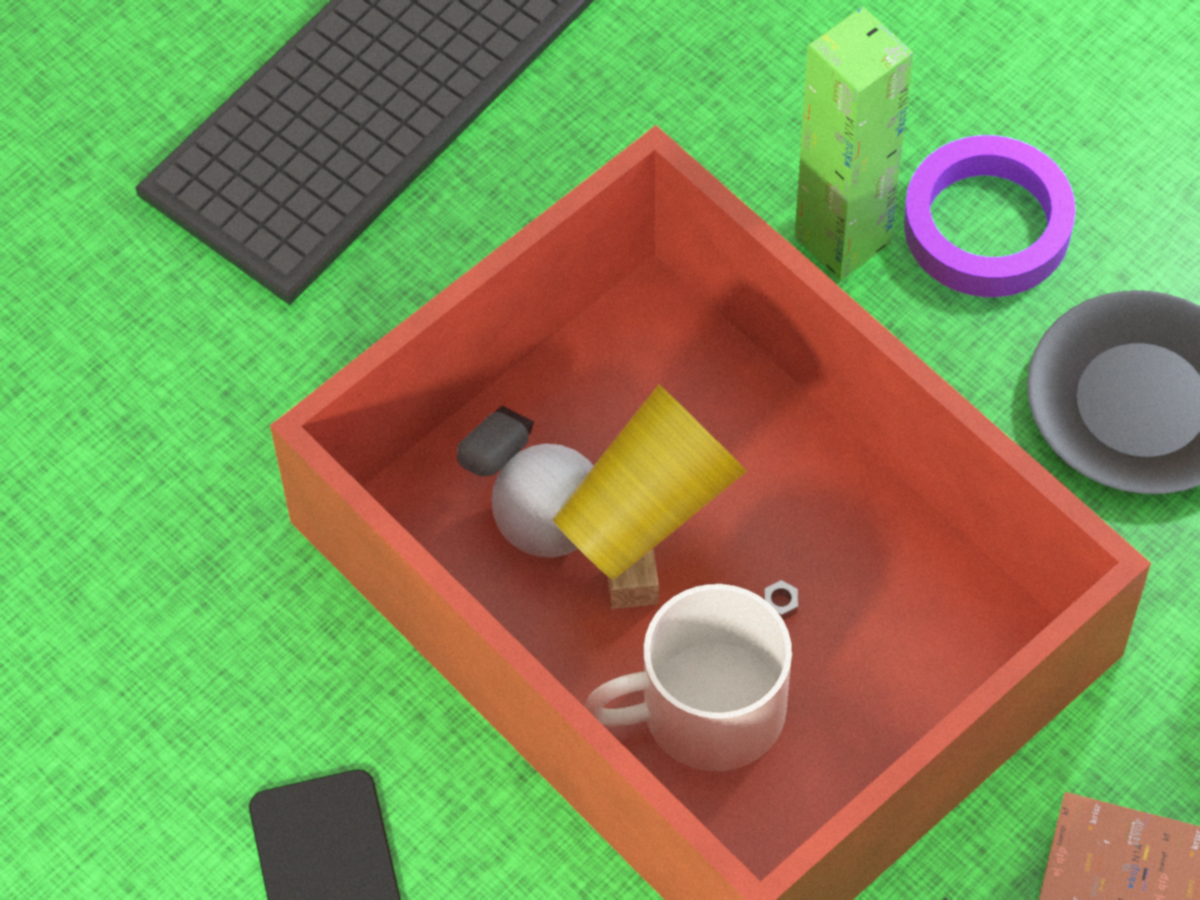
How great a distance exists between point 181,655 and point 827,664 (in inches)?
14.91

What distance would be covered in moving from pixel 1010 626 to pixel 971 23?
43.6 centimetres

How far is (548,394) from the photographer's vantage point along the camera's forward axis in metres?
1.985

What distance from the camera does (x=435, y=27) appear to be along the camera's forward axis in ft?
6.892

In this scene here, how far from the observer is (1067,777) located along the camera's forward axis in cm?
186.2

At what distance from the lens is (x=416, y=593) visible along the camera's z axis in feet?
5.994

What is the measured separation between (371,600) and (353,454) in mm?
87

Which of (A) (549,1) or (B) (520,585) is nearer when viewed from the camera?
(B) (520,585)

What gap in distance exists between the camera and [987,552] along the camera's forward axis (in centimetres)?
192.5

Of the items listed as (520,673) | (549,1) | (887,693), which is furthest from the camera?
(549,1)

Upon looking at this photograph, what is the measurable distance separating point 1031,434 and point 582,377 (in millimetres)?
275

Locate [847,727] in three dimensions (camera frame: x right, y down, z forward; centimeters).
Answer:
(14.3, 16.0, 187.6)

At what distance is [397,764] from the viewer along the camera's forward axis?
1.872 metres

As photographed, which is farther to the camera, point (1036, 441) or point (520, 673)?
point (1036, 441)

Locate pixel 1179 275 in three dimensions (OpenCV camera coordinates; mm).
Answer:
(361, -109, 2022)

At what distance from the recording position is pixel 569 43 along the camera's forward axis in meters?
2.114

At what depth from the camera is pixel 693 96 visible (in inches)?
82.38
